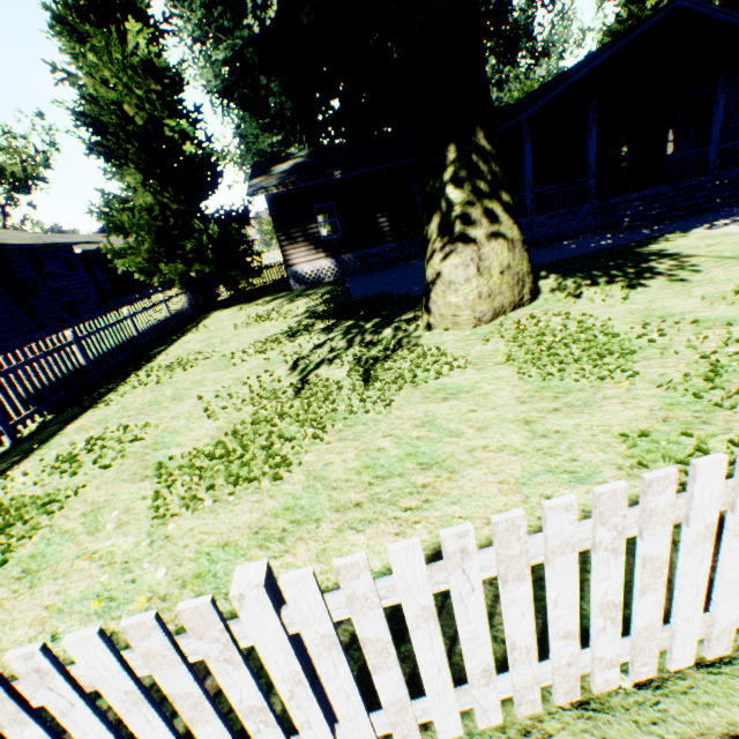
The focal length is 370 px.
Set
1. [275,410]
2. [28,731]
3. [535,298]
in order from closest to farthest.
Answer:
1. [28,731]
2. [275,410]
3. [535,298]

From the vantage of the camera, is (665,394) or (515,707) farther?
(665,394)

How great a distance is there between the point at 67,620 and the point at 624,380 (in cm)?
590

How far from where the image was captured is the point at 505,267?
292 inches

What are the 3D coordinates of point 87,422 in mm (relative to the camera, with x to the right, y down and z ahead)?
(-5492, 1022, 7188)

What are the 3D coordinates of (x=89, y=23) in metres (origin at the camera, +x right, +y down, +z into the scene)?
(-10.32, -12.74, 13.62)

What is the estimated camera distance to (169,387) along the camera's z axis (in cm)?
809

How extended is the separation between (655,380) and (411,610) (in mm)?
4272

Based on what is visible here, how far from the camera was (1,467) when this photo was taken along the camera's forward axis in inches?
239

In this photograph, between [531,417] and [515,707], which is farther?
[531,417]

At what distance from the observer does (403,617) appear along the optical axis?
93.8 inches

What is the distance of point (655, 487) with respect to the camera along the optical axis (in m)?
1.36

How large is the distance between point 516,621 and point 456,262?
261 inches

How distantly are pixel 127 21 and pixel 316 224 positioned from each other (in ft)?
32.3

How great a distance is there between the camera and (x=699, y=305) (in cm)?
590

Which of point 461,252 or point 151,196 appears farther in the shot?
point 151,196

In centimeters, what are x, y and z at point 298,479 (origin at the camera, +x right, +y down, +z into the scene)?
(-77, 119, 398)

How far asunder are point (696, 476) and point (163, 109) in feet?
64.3

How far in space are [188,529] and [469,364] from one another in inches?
168

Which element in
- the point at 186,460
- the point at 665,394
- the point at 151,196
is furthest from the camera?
the point at 151,196

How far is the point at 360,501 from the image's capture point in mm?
3457

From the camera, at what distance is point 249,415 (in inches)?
225

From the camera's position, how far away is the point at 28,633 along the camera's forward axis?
115 inches
